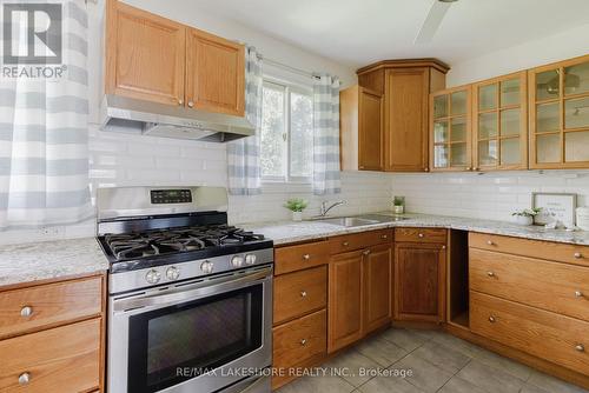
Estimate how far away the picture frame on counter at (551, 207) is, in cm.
240.6
